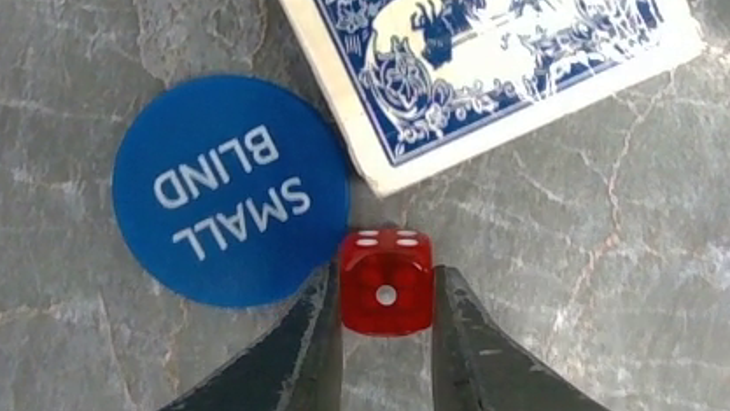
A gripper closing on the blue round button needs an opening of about 1.9 in.
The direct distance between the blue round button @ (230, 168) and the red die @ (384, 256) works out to 1.4 in.
